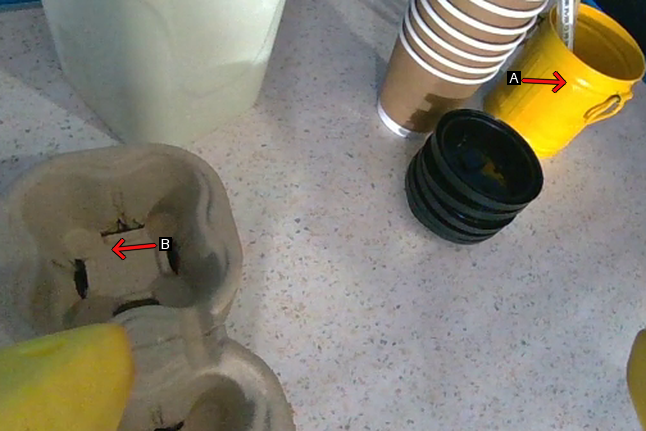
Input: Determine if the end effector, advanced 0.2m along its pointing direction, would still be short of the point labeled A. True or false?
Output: True.
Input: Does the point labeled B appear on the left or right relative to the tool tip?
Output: Left.
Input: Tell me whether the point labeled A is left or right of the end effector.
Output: Right.
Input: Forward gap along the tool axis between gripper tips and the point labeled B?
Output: 0.152m.
